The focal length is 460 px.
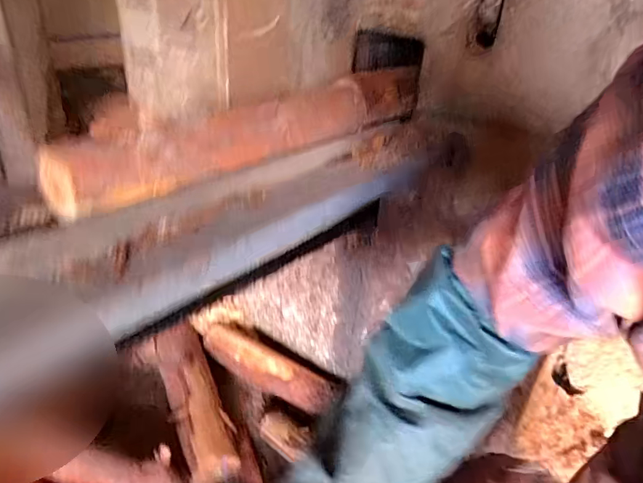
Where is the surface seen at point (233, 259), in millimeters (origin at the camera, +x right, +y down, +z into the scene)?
(-104, 21, 541)

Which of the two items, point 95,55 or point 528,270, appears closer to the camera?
point 528,270

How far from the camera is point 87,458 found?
103.2 centimetres

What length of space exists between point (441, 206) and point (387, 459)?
772 mm

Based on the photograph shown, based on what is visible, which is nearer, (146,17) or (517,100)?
(517,100)

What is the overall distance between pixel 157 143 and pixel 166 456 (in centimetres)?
86.5

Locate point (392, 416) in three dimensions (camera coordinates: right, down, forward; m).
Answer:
(0.051, 0.124, 0.326)

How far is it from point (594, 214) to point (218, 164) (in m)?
0.517

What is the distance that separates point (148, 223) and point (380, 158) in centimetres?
41.2

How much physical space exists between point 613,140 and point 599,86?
0.650m

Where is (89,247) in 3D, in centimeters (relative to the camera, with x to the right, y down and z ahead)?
(-24.4, 0.7, 48.3)

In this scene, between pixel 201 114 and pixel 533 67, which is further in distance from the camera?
pixel 201 114

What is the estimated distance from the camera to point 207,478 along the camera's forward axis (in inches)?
44.64

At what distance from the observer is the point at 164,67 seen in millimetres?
1128

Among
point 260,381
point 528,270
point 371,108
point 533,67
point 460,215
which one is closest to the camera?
point 528,270

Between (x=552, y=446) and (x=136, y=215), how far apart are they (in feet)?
3.883

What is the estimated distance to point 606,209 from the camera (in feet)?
0.610

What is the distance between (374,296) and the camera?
1.202 meters

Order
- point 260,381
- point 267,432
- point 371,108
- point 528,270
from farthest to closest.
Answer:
1. point 260,381
2. point 267,432
3. point 371,108
4. point 528,270

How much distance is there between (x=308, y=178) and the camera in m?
0.691

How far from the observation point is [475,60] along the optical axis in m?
0.840

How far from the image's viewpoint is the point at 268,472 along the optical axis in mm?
1186

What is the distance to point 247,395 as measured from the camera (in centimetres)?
141.0
